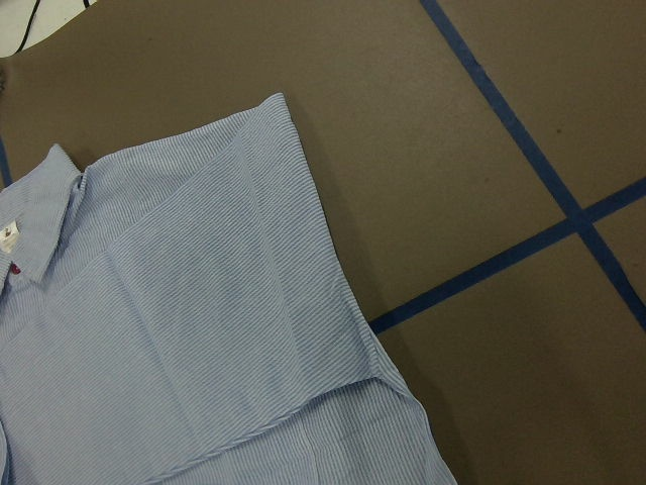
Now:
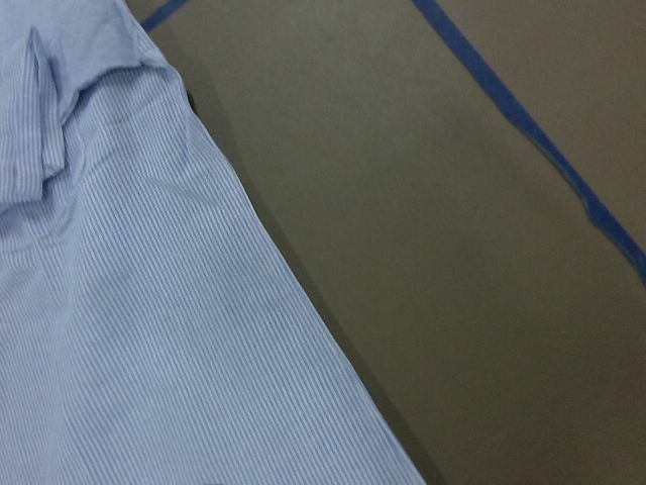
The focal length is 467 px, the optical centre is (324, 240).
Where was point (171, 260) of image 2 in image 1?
out of view
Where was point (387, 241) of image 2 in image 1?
out of view
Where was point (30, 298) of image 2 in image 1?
out of view
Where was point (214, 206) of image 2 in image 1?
out of view
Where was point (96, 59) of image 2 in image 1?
[331, 368]
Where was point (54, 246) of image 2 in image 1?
out of view
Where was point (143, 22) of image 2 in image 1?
[372, 324]
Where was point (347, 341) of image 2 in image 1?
out of view
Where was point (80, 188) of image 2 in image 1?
out of view
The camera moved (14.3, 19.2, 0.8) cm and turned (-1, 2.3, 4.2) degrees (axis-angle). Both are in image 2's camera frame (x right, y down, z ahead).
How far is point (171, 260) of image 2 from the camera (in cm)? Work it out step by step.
In image 1: out of view, so can't triangulate
Depth ≈ 26.6 cm
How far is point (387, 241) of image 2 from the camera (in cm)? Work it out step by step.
In image 1: out of view, so can't triangulate
Depth ≈ 23.9 cm
